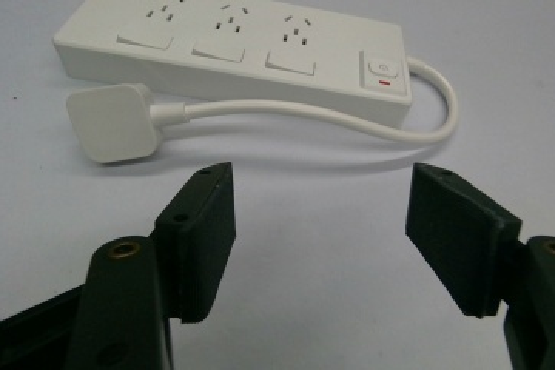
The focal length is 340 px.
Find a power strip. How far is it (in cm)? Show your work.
Position in the image: (205, 50)
Endpoints: (65, 25), (409, 74)
Span in pixels = √((409 - 65)² + (74 - 25)²) = 347 px
Actual span ≈ 21.0 cm
Depth = focal length × actual span / span in pixels = 340 × 21.0 / 347 = 20.6 cm
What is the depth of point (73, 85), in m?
0.203
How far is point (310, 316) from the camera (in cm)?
14.8
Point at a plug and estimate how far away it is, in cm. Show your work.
Position in the image: (117, 119)
Endpoints: (74, 130), (183, 112)
Span in pixels = √((183 - 74)² + (130 - 112)²) = 110 px
Actual span ≈ 5.2 cm
Depth = focal length × actual span / span in pixels = 340 × 5.2 / 110 = 16.1 cm
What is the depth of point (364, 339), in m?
0.145
